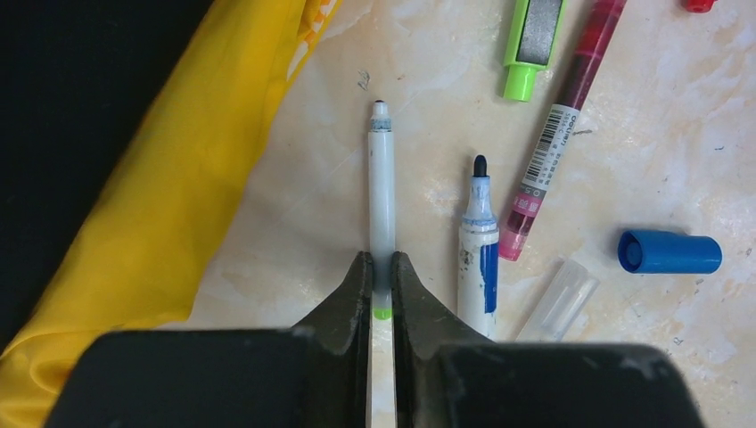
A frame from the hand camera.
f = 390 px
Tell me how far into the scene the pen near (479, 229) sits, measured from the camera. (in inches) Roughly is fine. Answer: 5 in
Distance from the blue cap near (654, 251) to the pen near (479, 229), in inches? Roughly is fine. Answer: 3 in
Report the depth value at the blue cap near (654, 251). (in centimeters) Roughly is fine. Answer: 14 cm
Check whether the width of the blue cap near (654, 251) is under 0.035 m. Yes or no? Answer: yes
